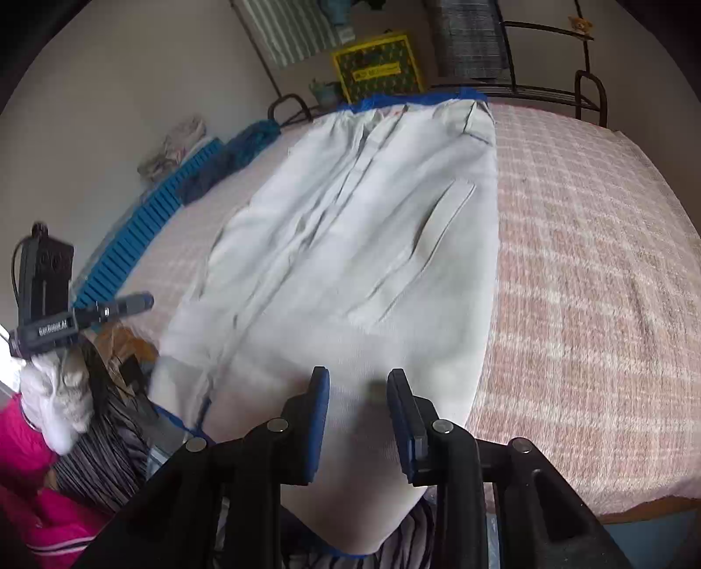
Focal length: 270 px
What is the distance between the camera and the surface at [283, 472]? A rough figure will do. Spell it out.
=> six centimetres
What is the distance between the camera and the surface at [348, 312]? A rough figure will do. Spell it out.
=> seventeen centimetres
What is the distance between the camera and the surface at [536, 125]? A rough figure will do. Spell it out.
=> thirty centimetres
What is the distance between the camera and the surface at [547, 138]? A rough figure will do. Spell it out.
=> twenty-seven centimetres
